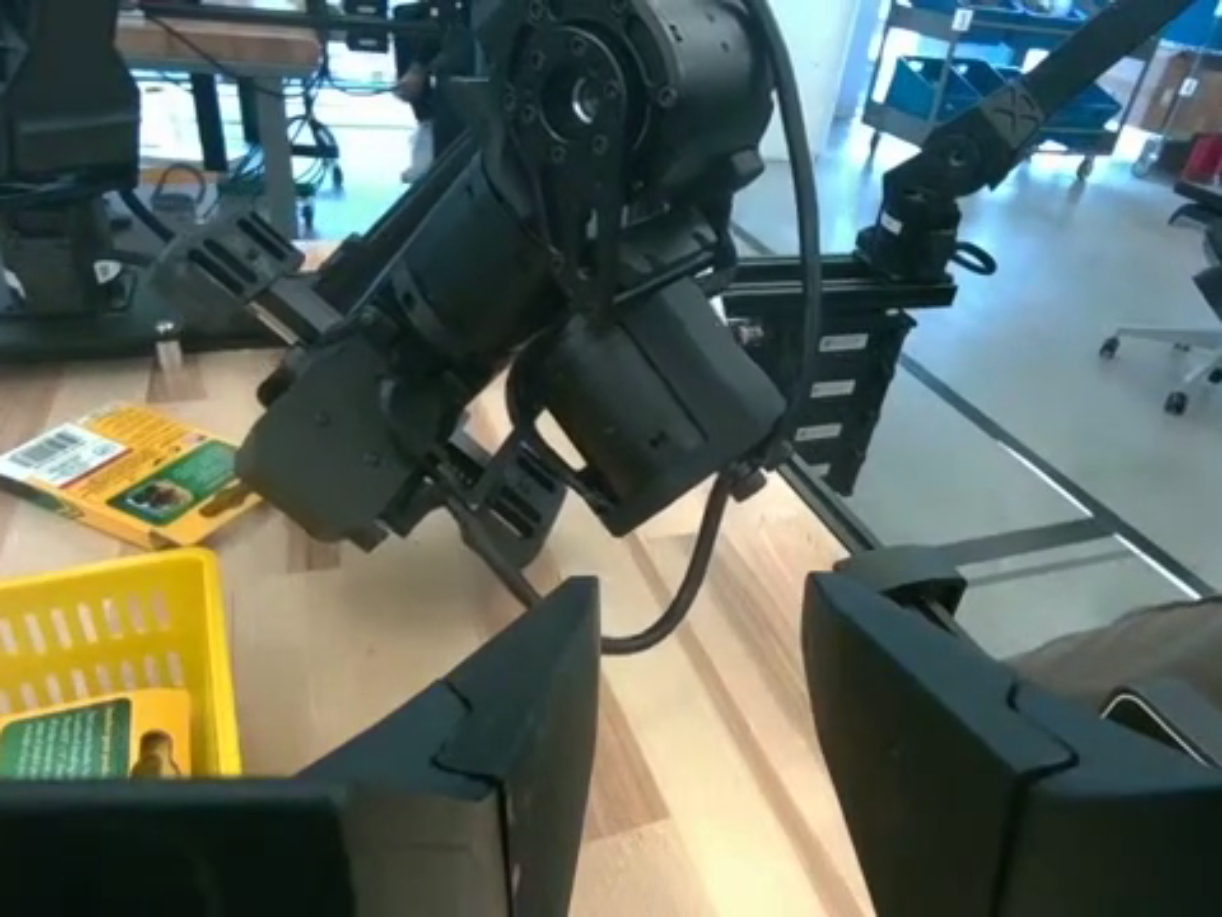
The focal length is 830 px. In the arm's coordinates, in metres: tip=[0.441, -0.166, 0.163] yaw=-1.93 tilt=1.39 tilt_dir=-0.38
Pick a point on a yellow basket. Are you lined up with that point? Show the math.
Yellow basket: at (6, 635)
Spot straight below the gripper: below the picture
Gap right in the picture: about -0.196 m
Gap up in the picture: about 0.107 m
Picture right, in the arm's axes = (cos(yaw), sin(yaw)) = (cos(-1.93), sin(-1.93)) = (-0.352, -0.936)
Picture up, in the arm's axes = (-sin(yaw), cos(yaw)) = (0.936, -0.352)
Move = gap right * picture right + gap up * picture up = -0.196 * (-0.352, -0.936) + 0.107 * (0.936, -0.352) = (0.169, 0.146) m
New position = tip + move = (0.441, -0.166) + (0.169, 0.146) = (0.610, -0.020) m
Distance to move = sqrt(0.169^2 + 0.146^2) = 0.223 m
Lined up (within 0.02 m)? 0.223 >= 0.02, so no
